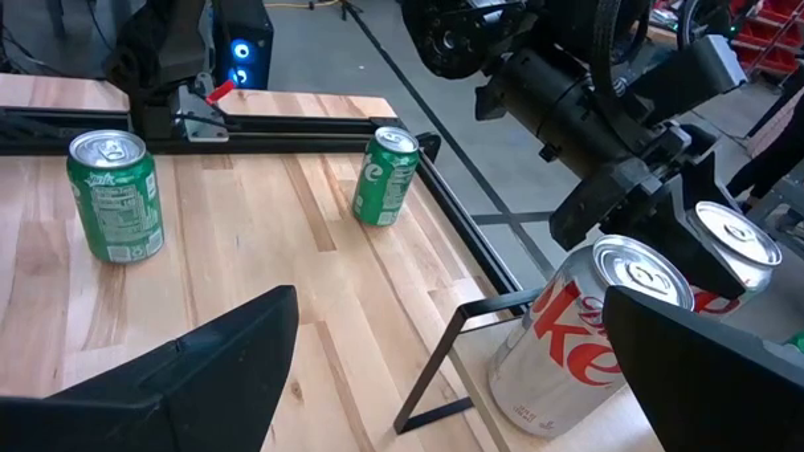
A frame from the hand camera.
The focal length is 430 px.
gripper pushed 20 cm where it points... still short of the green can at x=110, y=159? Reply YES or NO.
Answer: YES
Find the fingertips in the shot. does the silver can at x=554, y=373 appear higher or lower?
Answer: Lower
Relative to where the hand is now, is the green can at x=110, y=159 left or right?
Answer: Left
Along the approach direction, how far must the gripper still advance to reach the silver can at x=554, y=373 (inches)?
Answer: 3.5 in
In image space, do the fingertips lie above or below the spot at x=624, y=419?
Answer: Above
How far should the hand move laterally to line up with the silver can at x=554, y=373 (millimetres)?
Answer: Right: 59 mm
